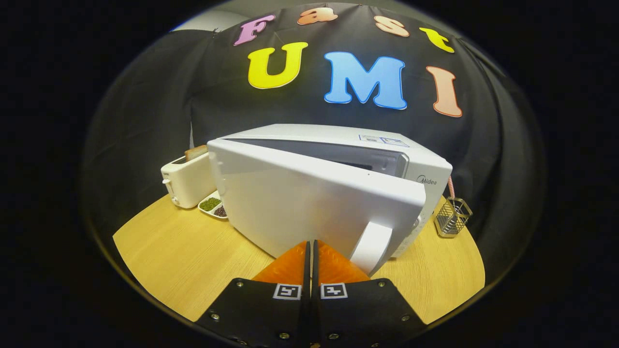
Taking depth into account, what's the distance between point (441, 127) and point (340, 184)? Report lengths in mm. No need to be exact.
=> The Euclidean distance from point (441, 127) to point (340, 184) measures 666 mm.
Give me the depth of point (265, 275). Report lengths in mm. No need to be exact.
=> In this image, the depth of point (265, 275) is roughly 82 mm.
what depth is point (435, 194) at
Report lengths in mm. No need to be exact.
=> Point (435, 194) sits 169 mm from the camera.
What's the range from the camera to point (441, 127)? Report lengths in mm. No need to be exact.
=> From the viewpoint of this photo, point (441, 127) is 459 mm away.
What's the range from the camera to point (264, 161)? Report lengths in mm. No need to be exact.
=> Point (264, 161) is at a depth of 154 mm.
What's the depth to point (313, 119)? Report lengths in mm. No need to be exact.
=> The image puts point (313, 119) at a depth of 621 mm.
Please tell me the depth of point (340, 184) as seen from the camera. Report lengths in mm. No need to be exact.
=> Point (340, 184) lies at roughly 118 mm from the camera.
